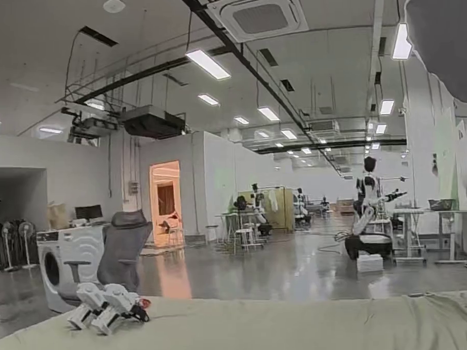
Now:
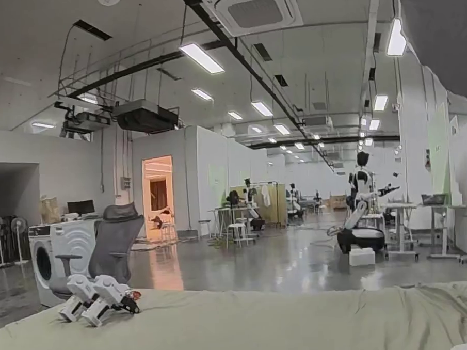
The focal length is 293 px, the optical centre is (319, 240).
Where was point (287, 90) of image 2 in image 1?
[293, 94]
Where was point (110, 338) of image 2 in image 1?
[120, 346]
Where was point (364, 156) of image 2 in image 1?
[371, 161]
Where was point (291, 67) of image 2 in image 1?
[297, 72]
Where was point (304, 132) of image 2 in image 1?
[311, 137]
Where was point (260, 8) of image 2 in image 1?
[265, 14]
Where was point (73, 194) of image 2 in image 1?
[80, 199]
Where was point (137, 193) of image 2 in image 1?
[145, 198]
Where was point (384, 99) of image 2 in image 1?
[390, 103]
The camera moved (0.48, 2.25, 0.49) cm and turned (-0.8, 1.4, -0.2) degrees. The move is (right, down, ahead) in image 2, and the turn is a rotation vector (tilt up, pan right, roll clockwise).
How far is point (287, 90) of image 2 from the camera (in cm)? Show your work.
Match in image 1: (293, 94)
Lens distortion: too large to triangulate
Depth ≈ 754.3 cm
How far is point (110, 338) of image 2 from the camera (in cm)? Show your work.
Match in image 1: (120, 346)
Lens distortion: too large to triangulate
Depth ≈ 78.2 cm
